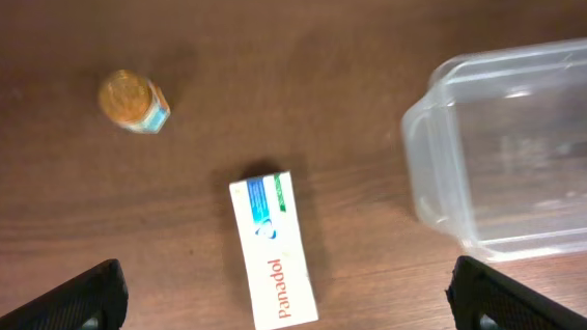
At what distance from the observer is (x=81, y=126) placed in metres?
0.30

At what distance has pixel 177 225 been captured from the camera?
299mm

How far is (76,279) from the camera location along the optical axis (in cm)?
8.0

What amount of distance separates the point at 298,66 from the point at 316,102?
0.124ft

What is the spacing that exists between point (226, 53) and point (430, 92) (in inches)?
7.36

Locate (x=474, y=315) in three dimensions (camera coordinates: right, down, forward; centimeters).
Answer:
(4.6, 3.8, 8.5)

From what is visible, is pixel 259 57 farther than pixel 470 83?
Yes

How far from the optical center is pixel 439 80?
8.52 inches

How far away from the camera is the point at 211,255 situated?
0.977 ft

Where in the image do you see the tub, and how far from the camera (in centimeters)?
(529, 147), 31.4 centimeters

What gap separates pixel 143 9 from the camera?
312 millimetres

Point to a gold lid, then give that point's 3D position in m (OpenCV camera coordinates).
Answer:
[132, 102], at (-0.124, -0.048, 0.255)

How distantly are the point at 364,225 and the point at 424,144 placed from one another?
0.09 meters

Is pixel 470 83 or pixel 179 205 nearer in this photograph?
pixel 470 83

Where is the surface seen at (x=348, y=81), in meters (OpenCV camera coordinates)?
(0.052, -0.078, 0.313)

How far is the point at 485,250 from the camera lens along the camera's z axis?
8.22 inches

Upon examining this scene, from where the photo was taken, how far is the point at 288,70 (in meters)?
0.31

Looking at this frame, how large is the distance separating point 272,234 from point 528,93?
0.28 meters

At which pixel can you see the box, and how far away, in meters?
[273,250], 0.270 meters

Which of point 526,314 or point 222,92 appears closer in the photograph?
point 526,314
